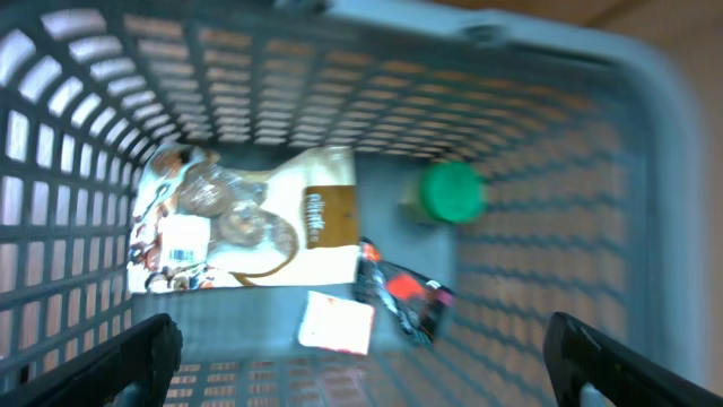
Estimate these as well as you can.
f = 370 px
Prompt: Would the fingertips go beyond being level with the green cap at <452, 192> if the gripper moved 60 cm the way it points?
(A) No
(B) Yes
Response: B

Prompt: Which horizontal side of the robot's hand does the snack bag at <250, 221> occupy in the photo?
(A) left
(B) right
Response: A

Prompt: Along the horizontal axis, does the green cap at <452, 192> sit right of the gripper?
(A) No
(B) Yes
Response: B

